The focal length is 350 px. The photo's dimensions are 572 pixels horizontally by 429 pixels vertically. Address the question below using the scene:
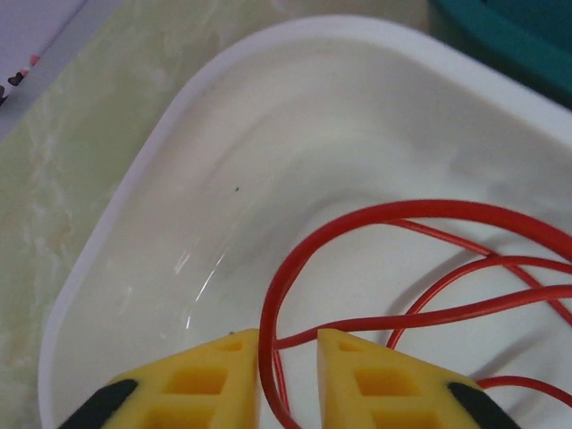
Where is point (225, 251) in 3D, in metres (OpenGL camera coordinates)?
(-0.026, -0.016, -0.154)

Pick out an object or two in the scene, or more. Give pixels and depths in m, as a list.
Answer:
- white bin [170,188]: 0.111 m

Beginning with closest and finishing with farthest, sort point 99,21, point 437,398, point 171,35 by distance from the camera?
point 437,398 → point 171,35 → point 99,21

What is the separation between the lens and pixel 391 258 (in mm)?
136

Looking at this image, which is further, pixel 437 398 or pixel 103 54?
pixel 103 54

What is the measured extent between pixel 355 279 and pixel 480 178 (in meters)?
0.06

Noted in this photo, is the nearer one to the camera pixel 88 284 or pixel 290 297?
pixel 88 284

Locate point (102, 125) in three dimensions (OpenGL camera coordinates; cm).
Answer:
(-9.8, 4.7, -18.7)

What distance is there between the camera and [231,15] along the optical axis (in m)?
0.16

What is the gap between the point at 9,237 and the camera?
0.688 feet

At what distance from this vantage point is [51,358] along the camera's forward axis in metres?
0.11

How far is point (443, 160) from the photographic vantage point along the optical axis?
0.12 meters

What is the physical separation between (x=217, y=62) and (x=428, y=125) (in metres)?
0.06

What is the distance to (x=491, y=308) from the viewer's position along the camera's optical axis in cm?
12.3

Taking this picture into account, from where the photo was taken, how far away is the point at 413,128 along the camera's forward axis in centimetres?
11.0

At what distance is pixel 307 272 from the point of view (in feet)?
0.48

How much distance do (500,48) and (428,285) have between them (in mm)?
87

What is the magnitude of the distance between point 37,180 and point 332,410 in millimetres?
214
